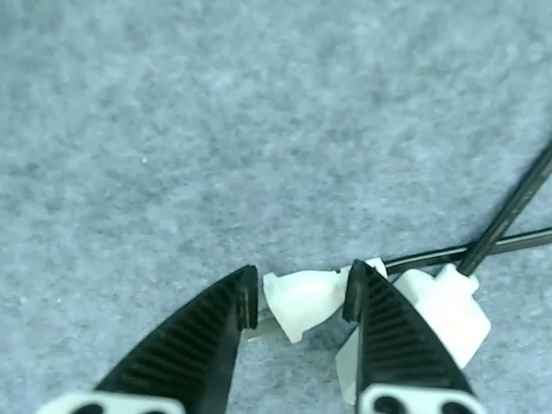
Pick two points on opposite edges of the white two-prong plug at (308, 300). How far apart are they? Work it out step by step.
Actual span ≈ 2.2 cm
Opposite edges: (306, 271), (311, 328)
Span in pixels = √((311 - 306)² + (328 - 271)²) = 57 px
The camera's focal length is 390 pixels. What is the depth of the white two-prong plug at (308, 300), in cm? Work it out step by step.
Depth = focal length · actual span / span in pixels = 390 · 2.2 / 57 = 15.1 cm
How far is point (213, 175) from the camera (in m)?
0.135
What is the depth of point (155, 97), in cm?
12.3
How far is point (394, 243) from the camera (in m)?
0.148
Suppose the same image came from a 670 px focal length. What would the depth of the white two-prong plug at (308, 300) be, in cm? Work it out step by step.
Depth = focal length · actual span / span in pixels = 670 · 2.2 / 57 = 25.9 cm
